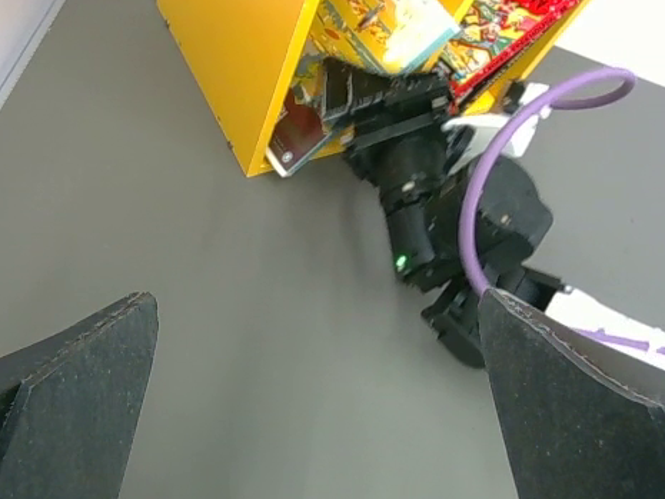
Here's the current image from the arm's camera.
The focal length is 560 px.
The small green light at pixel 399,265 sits 0.417 m from the camera.
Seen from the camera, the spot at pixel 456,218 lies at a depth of 0.366 m.
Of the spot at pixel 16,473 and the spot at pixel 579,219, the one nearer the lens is the spot at pixel 16,473.
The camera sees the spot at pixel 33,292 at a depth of 0.419 m.
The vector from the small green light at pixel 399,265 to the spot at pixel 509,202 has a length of 0.097 m.
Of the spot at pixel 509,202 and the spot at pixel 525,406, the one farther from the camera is the spot at pixel 509,202.
